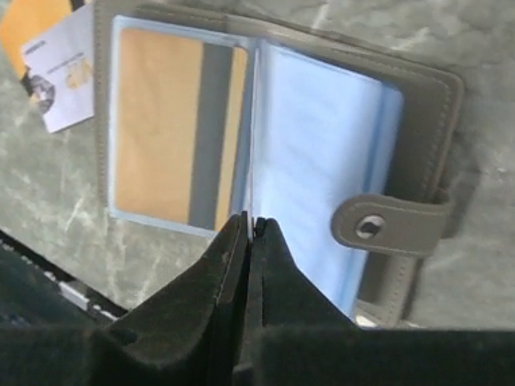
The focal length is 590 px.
| the gold card at 179,94 grip opening | 5.6 centimetres |
| viewer distance to the gold card at 179,94 | 24.4 centimetres |
